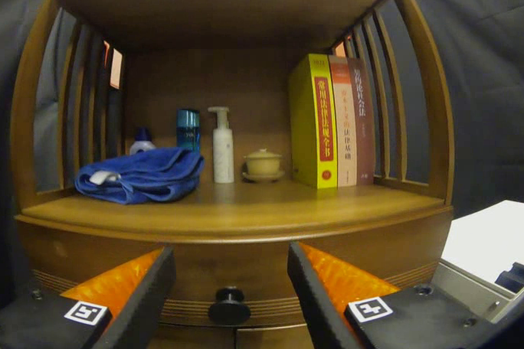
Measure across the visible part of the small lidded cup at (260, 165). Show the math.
Real span ≈ 7.8 cm
Edge pixels: (243, 165), (281, 165)
Span in pixels = 281 - 243 = 38 px
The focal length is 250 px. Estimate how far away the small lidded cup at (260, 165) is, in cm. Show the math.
Distance from the camera = focal length · real span / span in pixels = 250 · 7.8 / 38 = 51.3 cm
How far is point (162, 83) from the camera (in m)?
0.603
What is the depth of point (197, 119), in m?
0.540
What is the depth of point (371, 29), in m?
0.396
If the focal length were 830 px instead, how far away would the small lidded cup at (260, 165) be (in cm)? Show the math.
Distance from the camera = focal length · real span / span in pixels = 830 · 7.8 / 38 = 170.4 cm
